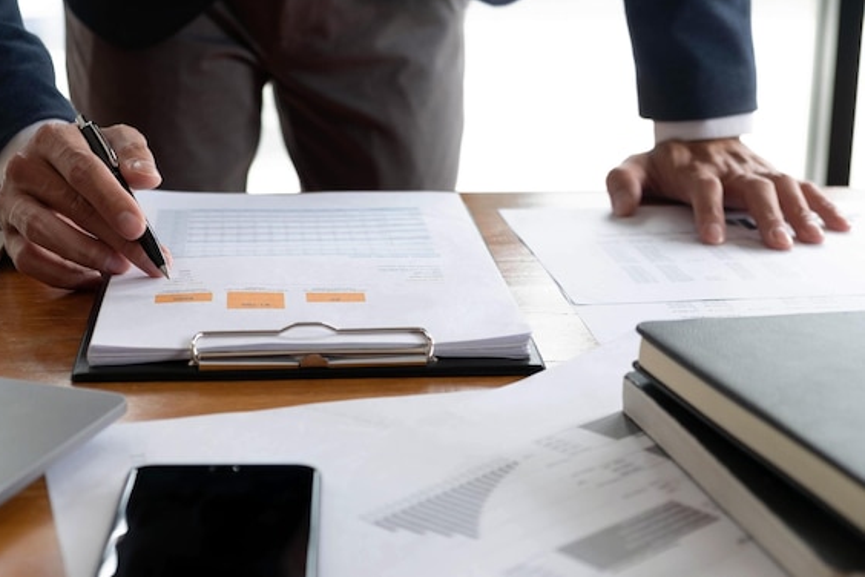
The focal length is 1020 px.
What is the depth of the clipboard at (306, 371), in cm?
66.8
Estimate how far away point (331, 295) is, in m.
0.748
